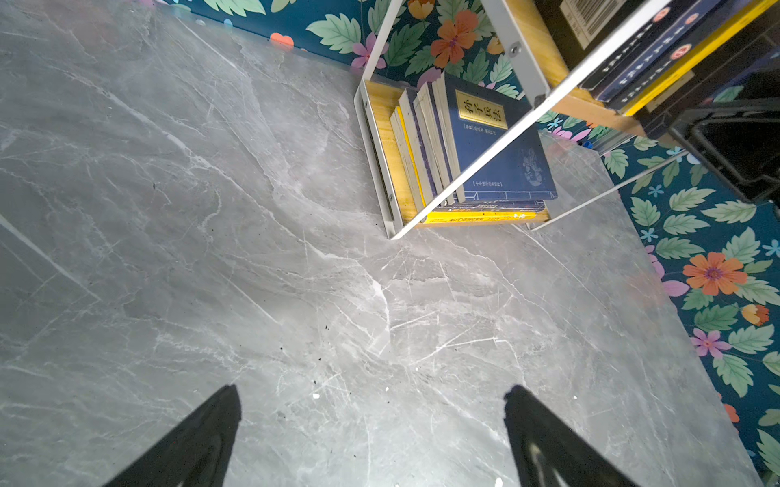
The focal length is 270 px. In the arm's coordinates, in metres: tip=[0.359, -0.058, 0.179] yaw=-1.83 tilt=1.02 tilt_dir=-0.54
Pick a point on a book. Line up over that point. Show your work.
Book: at (683, 14)
Spot straight below the gripper: (289, 404)
Offset right in the picture: about 0.130 m
Offset up in the picture: about 0.163 m
Picture right, in the arm's axes = (cos(yaw), sin(yaw)) = (cos(-1.83), sin(-1.83)) = (-0.256, -0.967)
Picture up, in the arm's axes = (-sin(yaw), cos(yaw)) = (0.967, -0.256)
Move = offset right * picture right + offset up * picture up = 0.130 * (-0.256, -0.967) + 0.163 * (0.967, -0.256) = (0.124, -0.167) m
Goal = tip + move = (0.359, -0.058) + (0.124, -0.167) = (0.483, -0.225) m
Distance to move = sqrt(0.124^2 + (-0.167)^2) = 0.208 m
Lined up before moving (within 0.02 m)? 0.208 >= 0.02, so no
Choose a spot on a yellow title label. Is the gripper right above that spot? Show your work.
Yellow title label: at (477, 110)
Spot straight below the gripper: (289, 404)
Offset right in the picture: about 0.153 m
Offset up in the picture: about 0.277 m
Picture right, in the arm's axes = (cos(yaw), sin(yaw)) = (cos(-1.83), sin(-1.83)) = (-0.256, -0.967)
Picture up, in the arm's axes = (-sin(yaw), cos(yaw)) = (0.967, -0.256)
Move = offset right * picture right + offset up * picture up = 0.153 * (-0.256, -0.967) + 0.277 * (0.967, -0.256) = (0.229, -0.219) m
Goal = tip + move = (0.359, -0.058) + (0.229, -0.219) = (0.588, -0.277) m
Distance to move = sqrt(0.229^2 + (-0.219)^2) = 0.317 m
Lined up (within 0.02 m)? 0.317 >= 0.02, so no
